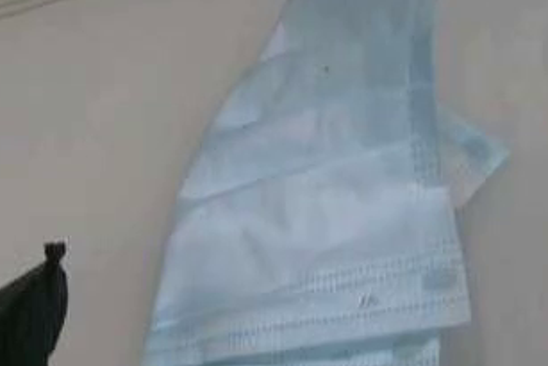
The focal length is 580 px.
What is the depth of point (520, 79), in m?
0.200
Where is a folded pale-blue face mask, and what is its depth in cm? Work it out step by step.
Position in the image: (329, 238)
Edges: (216, 114), (489, 176)
Span in pixels = √((489 − 216)² + (176 − 114)²) = 280 px
True span ≈ 9.2 cm
Depth = focal length × true span / span in pixels = 580 × 9.2 / 280 = 19.1 cm
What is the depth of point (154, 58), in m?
0.241
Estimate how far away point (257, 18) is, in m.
0.242
